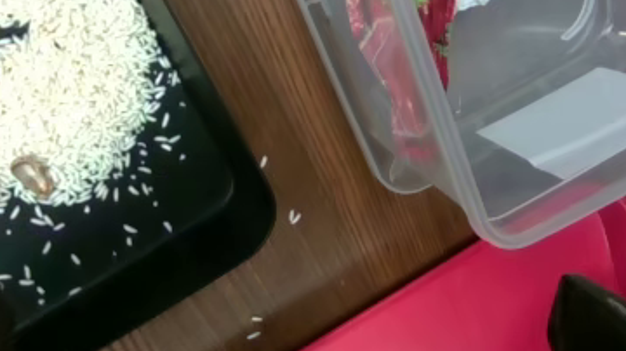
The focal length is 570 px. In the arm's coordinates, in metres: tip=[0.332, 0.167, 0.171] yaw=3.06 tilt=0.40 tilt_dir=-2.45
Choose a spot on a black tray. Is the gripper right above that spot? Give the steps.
Black tray: at (138, 277)
Spot straight below the gripper: (169, 109)
Offset right in the picture ≈ -0.017 m
Offset up in the picture ≈ -0.082 m
Picture right, in the arm's axes = (cos(yaw), sin(yaw)) = (cos(3.06), sin(3.06)) = (-0.997, 0.082)
Picture up, in the arm's axes = (-sin(yaw), cos(yaw)) = (-0.082, -0.997)
Move = offset right * picture right + offset up * picture up = -0.017 * (-0.997, 0.082) + (-0.082) * (-0.082, -0.997) = (0.024, 0.080) m
Target = tip + move = (0.332, 0.167) + (0.024, 0.080) = (0.356, 0.247) m
Length of the move = sqrt(0.024^2 + 0.080^2) = 0.084 m
Lined up (within 0.02 m)? 0.084 >= 0.02, so no
